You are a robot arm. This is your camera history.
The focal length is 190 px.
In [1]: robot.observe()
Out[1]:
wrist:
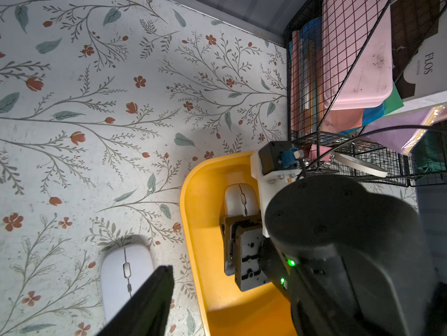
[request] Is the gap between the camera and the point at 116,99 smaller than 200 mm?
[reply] Nope.
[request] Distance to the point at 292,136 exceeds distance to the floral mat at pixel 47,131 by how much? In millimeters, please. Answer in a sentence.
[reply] Behind the floral mat at pixel 47,131, at a greater camera distance, sits the point at 292,136, by 129 mm.
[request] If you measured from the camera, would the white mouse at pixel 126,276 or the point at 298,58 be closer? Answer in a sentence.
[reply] Of the white mouse at pixel 126,276 and the point at 298,58, the camera is closer to the white mouse at pixel 126,276.
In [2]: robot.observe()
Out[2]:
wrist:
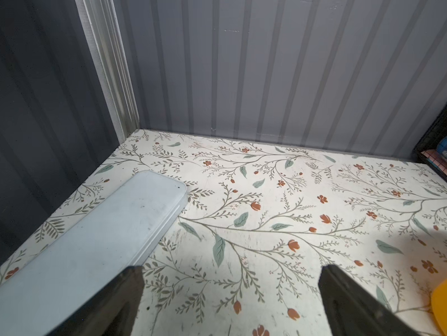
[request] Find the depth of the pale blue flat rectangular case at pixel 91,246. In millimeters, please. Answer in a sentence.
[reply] The camera sees the pale blue flat rectangular case at pixel 91,246 at a depth of 199 mm.
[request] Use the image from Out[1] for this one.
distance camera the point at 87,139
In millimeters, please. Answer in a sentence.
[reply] The camera sees the point at 87,139 at a depth of 243 mm.
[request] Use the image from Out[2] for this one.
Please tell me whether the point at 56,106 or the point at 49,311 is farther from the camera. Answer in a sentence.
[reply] Ranking the point at 56,106 and the point at 49,311 by depth, the farther comes out as the point at 56,106.
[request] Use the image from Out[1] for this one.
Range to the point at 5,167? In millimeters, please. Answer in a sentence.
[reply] The point at 5,167 sits 212 mm from the camera.
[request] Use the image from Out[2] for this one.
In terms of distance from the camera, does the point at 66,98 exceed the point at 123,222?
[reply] Yep.
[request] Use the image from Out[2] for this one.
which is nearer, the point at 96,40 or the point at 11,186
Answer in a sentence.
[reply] Looking at the point at 96,40 and the point at 11,186, what sits nearer the lens is the point at 11,186.
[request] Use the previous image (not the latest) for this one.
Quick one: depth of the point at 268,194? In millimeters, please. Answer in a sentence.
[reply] The distance between the lens and the point at 268,194 is 183 mm.
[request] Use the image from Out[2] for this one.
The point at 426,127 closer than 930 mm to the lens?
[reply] Yep.
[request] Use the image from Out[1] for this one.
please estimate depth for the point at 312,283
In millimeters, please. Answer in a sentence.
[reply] The distance between the lens and the point at 312,283 is 78 mm.
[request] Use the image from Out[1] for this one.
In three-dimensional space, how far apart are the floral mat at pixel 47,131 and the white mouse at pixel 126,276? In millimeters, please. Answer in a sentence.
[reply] Measured point to point, the floral mat at pixel 47,131 and the white mouse at pixel 126,276 are 186 mm apart.
